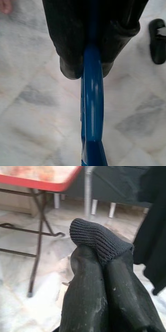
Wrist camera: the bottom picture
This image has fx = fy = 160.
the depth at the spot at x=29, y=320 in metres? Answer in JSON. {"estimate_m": 0.824}
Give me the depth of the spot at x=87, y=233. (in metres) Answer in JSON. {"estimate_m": 0.093}
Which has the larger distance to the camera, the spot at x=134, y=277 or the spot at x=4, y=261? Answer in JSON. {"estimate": "spot at x=4, y=261"}
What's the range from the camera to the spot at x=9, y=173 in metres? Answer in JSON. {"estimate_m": 0.308}
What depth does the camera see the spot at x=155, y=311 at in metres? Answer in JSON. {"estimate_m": 0.067}
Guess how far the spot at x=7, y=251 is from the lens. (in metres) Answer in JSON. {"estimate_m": 0.961}
